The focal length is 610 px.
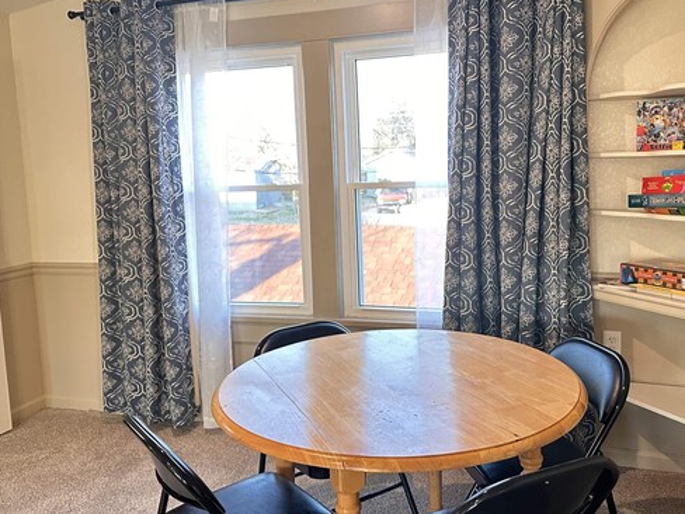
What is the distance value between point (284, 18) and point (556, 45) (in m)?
1.36

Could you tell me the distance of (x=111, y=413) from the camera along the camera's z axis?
11.8 feet

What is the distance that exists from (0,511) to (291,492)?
159 cm

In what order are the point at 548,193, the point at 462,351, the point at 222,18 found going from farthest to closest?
the point at 222,18 → the point at 548,193 → the point at 462,351

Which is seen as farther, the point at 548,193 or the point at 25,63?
the point at 25,63

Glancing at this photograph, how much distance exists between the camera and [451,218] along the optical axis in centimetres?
275

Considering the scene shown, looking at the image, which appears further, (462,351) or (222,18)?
(222,18)

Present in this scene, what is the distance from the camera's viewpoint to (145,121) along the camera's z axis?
3158 mm

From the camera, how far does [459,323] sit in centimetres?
281

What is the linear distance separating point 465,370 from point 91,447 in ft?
7.40

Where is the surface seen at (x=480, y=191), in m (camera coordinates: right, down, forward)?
(0.63, -0.30, 2.72)

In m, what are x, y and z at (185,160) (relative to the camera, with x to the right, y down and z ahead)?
(-0.82, -0.51, 3.21)

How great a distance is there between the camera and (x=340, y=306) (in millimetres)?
3236

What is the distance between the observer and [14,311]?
367 centimetres

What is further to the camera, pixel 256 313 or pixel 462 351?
pixel 256 313

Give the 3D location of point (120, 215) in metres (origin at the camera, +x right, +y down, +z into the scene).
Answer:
(-1.19, -0.22, 3.30)

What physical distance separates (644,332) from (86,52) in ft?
10.7

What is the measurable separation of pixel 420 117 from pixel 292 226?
3.16 ft

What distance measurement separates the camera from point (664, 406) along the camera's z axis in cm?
243

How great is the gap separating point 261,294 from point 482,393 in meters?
1.93

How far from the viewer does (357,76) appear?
310 cm

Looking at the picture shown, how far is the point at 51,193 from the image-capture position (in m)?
3.66

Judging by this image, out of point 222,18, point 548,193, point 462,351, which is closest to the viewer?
point 462,351
